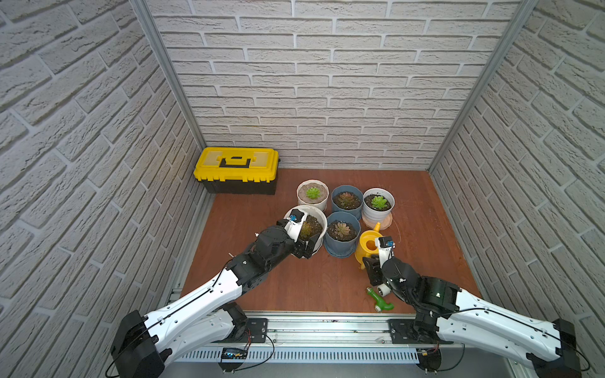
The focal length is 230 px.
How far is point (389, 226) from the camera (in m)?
1.009
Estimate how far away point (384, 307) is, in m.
0.789
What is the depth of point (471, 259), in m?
0.966
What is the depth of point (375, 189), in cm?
99.5
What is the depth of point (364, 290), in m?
0.838
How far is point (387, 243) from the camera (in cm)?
65.9
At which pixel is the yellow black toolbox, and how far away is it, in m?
(253, 171), 1.022 m
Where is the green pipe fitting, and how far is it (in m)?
(380, 305), 0.794 m
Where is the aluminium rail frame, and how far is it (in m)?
(352, 340), 0.748 m
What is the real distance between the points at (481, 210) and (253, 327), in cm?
95.5
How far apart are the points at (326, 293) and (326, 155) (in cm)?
67.0
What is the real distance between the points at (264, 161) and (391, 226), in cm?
63.3
